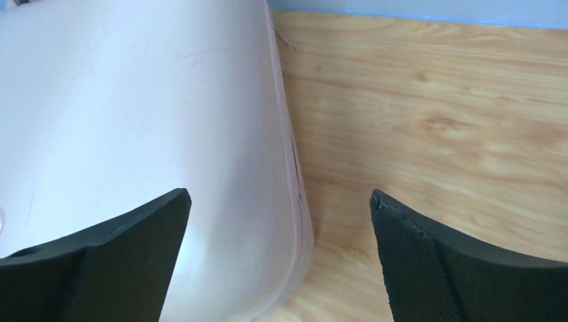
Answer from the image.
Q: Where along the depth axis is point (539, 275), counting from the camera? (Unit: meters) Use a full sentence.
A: The range from the camera to point (539, 275) is 0.048 meters.
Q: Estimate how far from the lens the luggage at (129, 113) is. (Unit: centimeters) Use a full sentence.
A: The estimated depth of the luggage at (129, 113) from the camera is 26.9 centimeters.
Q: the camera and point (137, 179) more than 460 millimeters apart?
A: No.
